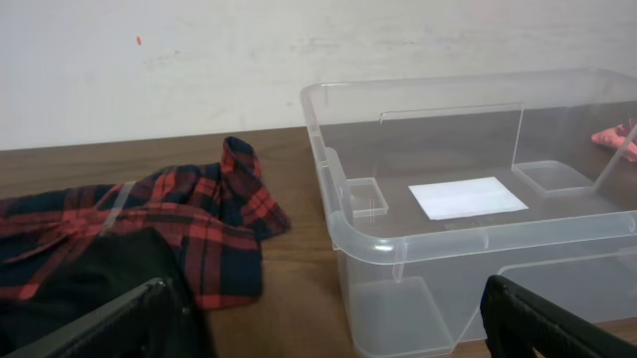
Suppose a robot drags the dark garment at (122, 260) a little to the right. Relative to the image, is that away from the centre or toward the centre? Toward the centre
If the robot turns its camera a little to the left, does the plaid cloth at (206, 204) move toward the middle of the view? Yes
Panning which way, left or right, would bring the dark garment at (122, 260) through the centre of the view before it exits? Left
